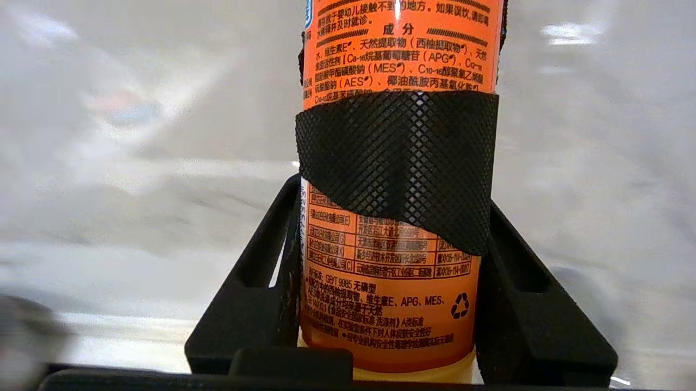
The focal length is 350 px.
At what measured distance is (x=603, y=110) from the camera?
0.795 ft

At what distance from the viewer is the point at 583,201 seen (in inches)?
10.28
